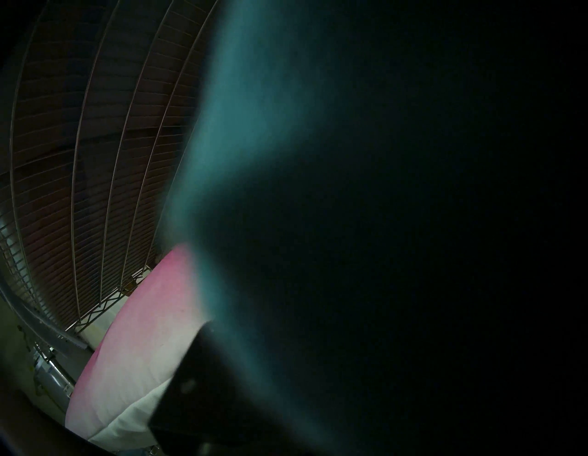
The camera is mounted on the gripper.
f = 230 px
Comparing how far the spot at pixel [78, 184] and the spot at pixel [91, 322] are from the camera, the nearer is the spot at pixel [78, 184].
Comparing how far the spot at pixel [197, 95] and the spot at pixel [107, 78] are from the camera, the nearer is the spot at pixel [107, 78].
Comparing how far the spot at pixel [200, 110] and the spot at pixel [124, 66] are from the camera, the nearer is the spot at pixel [124, 66].
The spot at pixel [142, 185] sits 440 millimetres from the camera.
Straight-line distance, the spot at pixel [91, 322] to the spot at pixel [124, 66]: 711 millimetres.
The spot at pixel [78, 184] and the spot at pixel [142, 185] are 156 millimetres apart.
The spot at pixel [197, 95] and the spot at pixel [107, 78] sit about 205 millimetres from each other.
